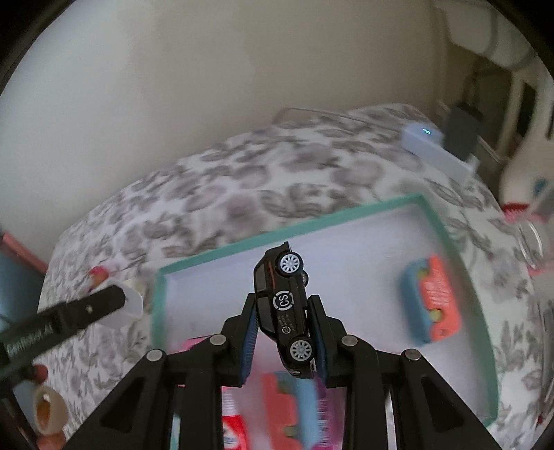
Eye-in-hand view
**Question:** In the picture, is moving to the teal-rimmed box at pixel (404,200) from the centre a move away from or towards the right edge?
**Answer:** towards

**Question:** Which side of the image, left or right, is nearer to the teal-rimmed box at pixel (404,200)?
**Answer:** right

